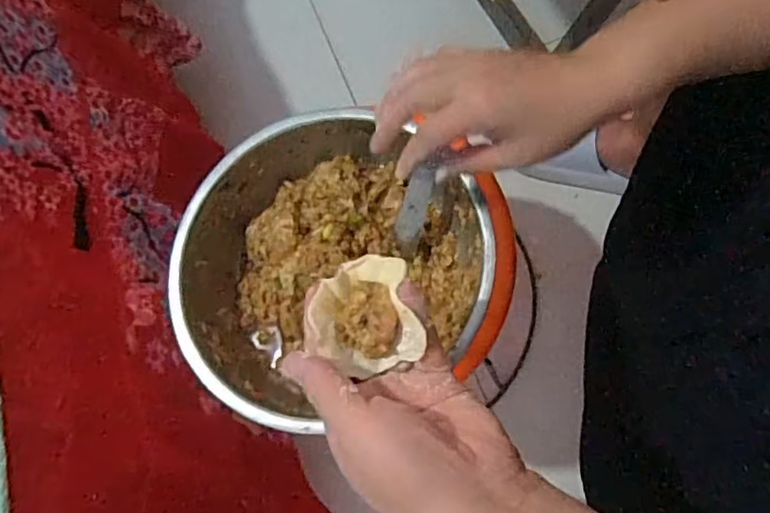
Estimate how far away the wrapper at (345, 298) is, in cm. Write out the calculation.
Endpoints: (366, 255), (366, 379)
Physical size: about 6.6 cm
Size in pixels = 379 - 255 = 124 px
Focal length: about 610 px
Depth = focal length * physical size / size in pixels = 610 * 6.6 / 124 = 32.5 cm
